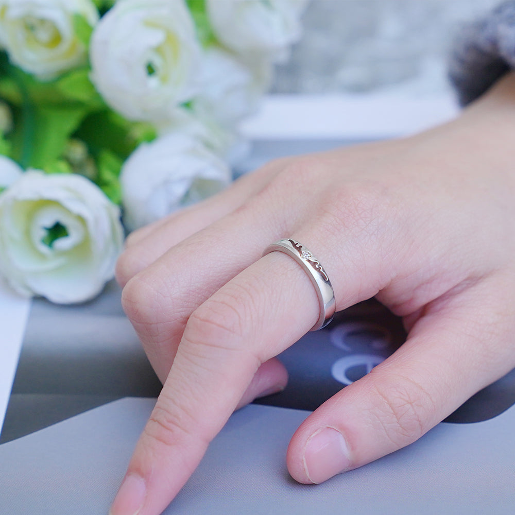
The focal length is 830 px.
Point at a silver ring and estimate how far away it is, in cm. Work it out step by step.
Location: (313, 276)
Edges: (287, 239), (333, 315)
Apparent size = √((333 - 287)² + (315 - 239)²) = 89 px
Physical size ≈ 2.0 cm
Depth = focal length × physical size / apparent size = 830 × 2.0 / 89 = 18.7 cm
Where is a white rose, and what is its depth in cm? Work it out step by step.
Location: (168, 178)
Edges: (123, 200), (216, 155)
Apparent size = √((216 - 123)² + (200 - 155)²) = 103 px
Physical size ≈ 3.0 cm
Depth = focal length × physical size / apparent size = 830 × 3.0 / 103 = 24.2 cm
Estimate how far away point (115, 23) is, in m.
0.226
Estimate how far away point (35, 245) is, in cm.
22.7
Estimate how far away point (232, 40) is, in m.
0.262
